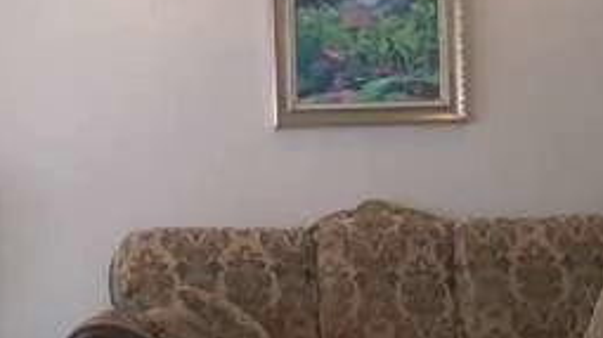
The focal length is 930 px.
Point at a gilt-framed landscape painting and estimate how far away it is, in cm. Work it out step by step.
Pixel: (370, 46)
Endpoints: (276, 49), (462, 45)
Size in the image = sqrt((462 - 276)^2 + (49 - 45)^2) = 186 px
Physical size: about 74.8 cm
Depth = focal length * physical size / size in the image = 930 * 74.8 / 186 = 374.0 cm
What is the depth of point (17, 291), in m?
3.594
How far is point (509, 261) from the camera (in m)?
3.421
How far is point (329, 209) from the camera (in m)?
3.691
